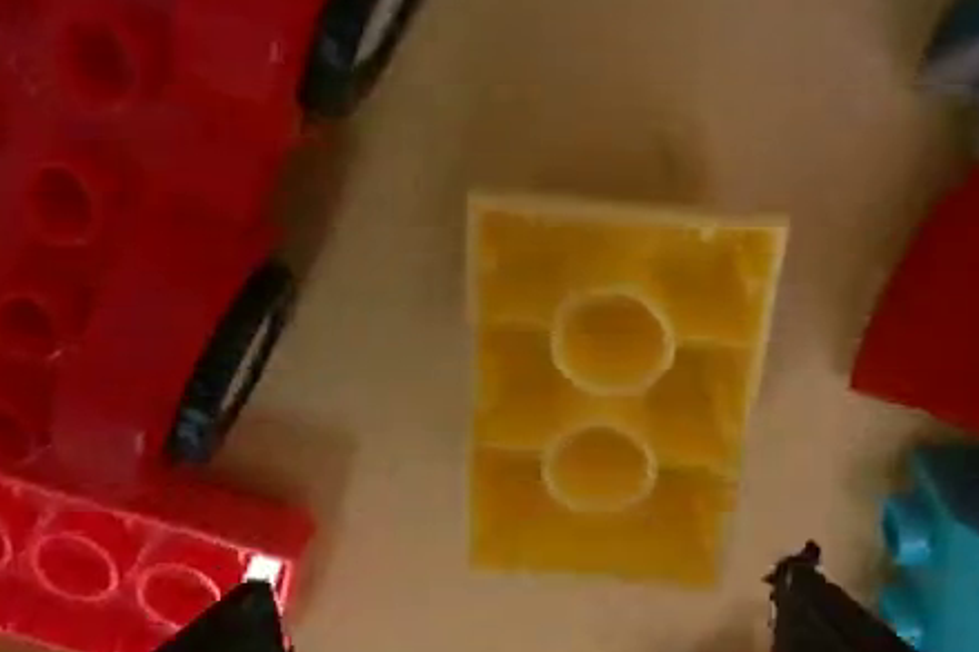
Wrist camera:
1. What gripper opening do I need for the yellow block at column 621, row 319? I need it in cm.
Around 3.1cm.
